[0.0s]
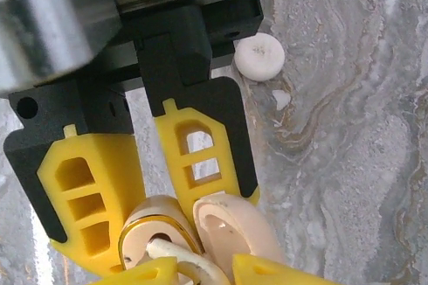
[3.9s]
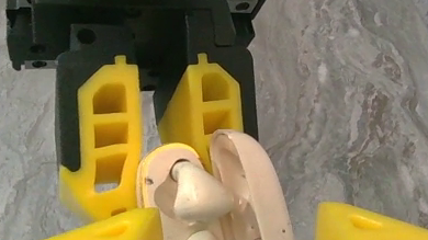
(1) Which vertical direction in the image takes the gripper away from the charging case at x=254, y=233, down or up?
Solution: up
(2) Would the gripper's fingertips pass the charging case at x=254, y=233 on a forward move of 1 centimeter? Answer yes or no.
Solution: no
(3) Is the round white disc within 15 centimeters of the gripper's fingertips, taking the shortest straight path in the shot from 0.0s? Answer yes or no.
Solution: no
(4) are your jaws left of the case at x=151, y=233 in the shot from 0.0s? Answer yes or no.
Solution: no
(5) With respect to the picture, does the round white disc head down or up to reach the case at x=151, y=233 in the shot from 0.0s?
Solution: down
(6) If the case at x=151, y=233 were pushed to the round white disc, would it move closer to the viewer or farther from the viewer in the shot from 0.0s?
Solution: farther
